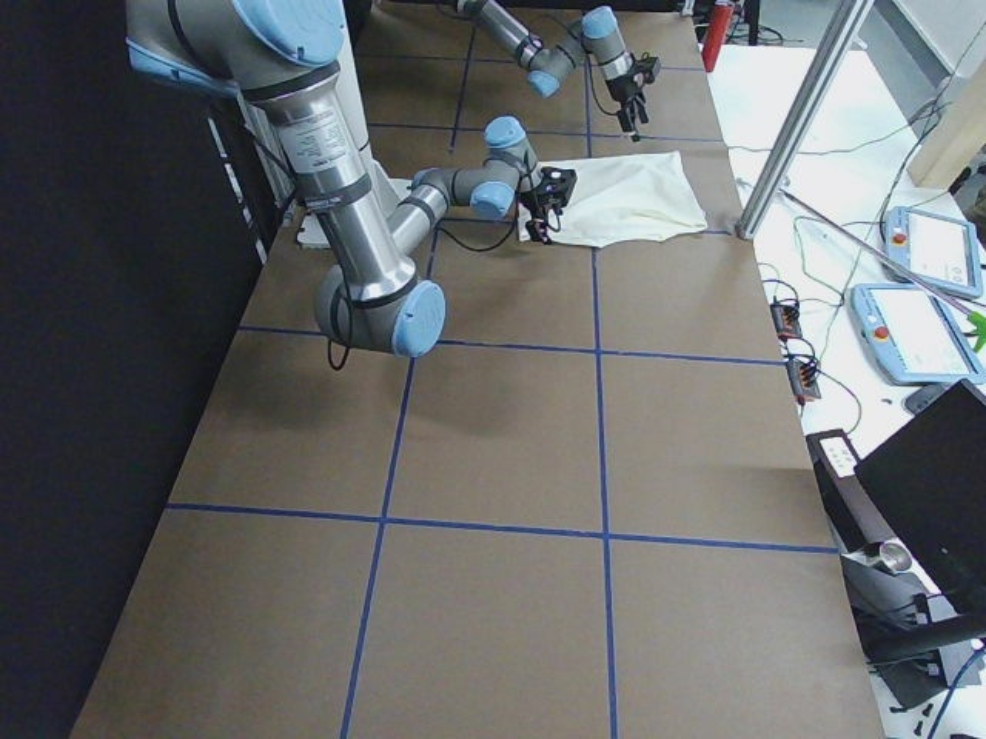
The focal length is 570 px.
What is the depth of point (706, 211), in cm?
149.1
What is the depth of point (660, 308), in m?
1.307
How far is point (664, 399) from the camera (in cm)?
117.3
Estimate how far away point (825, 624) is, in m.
0.922
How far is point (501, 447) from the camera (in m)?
1.101
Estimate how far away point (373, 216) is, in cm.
75.3
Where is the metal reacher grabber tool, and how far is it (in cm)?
(975, 330), 132.9 cm
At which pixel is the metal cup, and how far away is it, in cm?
(897, 556), 106.3 cm
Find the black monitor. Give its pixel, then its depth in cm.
(931, 474), 86.0 cm
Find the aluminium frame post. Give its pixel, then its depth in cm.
(794, 133), 118.9 cm
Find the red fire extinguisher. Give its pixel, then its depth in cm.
(720, 26), 197.4 cm
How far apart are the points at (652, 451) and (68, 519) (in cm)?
98.1
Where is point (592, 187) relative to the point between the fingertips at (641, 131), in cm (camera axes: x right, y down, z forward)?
-13.4, 15.1, -0.4
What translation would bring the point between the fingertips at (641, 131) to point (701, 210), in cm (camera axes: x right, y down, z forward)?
14.1, 22.8, -5.9
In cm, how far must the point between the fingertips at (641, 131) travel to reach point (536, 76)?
32.0
